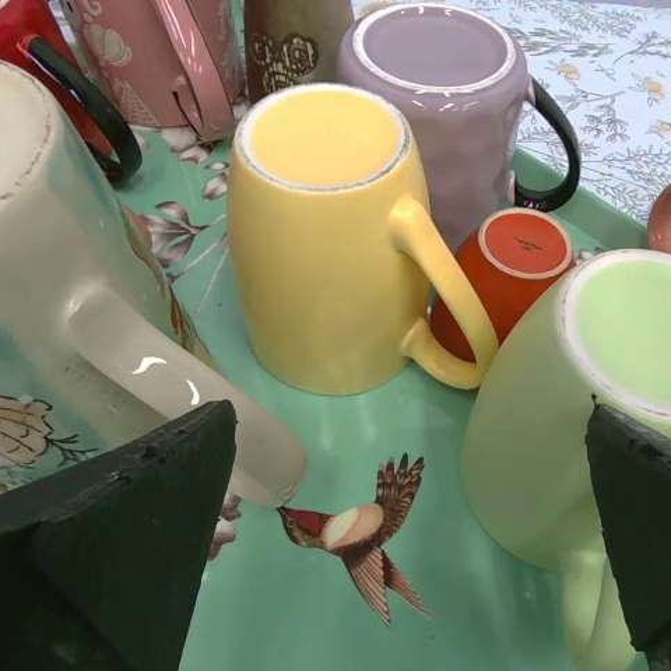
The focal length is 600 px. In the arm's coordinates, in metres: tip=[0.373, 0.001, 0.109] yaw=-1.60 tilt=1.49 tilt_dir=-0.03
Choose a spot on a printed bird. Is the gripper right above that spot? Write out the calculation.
Printed bird: pixel (358, 533)
Spot straight below the gripper: (393, 537)
Gap right in the picture ≈ -0.013 m
Gap up in the picture ≈ 0.002 m
Picture right, in the arm's axes = (cos(yaw), sin(yaw)) = (cos(-1.60), sin(-1.60)) = (-0.029, -1.000)
Picture up, in the arm's axes = (-sin(yaw), cos(yaw)) = (1.000, -0.029)
Move = gap right × picture right + gap up × picture up = -0.013 × (-0.029, -1.000) + 0.002 × (1.000, -0.029) = (0.002, 0.013) m
New position = tip + move = (0.373, 0.001) + (0.002, 0.013) = (0.375, 0.014) m
Distance to move = √(0.002² + 0.013²) = 0.013 m
Lined up (within 0.02 m)? 0.013 < 0.02, so yes
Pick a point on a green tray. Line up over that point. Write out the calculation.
Green tray: pixel (309, 587)
Spot straight below the gripper: (393, 537)
Gap right in the picture ≈ -0.029 m
Gap up in the picture ≈ -0.019 m
Picture right, in the arm's axes = (cos(yaw), sin(yaw)) = (cos(-1.60), sin(-1.60)) = (-0.029, -1.000)
Picture up, in the arm's axes = (-sin(yaw), cos(yaw)) = (1.000, -0.029)
Move = gap right × picture right + gap up × picture up = -0.029 × (-0.029, -1.000) + (-0.019) × (1.000, -0.029) = (-0.018, 0.030) m
New position = tip + move = (0.373, 0.001) + (-0.018, 0.030) = (0.355, 0.031) m
Distance to move = √((-0.018)² + 0.030²) = 0.035 m
Lined up already (within 0.02 m)? 0.035 ≥ 0.02, so no
